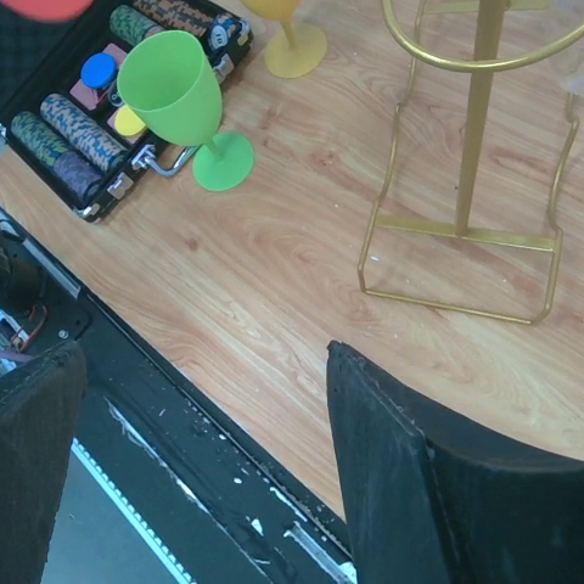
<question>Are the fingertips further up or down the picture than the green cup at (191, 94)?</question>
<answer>down</answer>
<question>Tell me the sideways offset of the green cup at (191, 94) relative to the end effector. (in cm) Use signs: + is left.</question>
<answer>+1.9</answer>
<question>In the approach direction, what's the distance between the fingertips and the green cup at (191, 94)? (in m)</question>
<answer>0.326</answer>
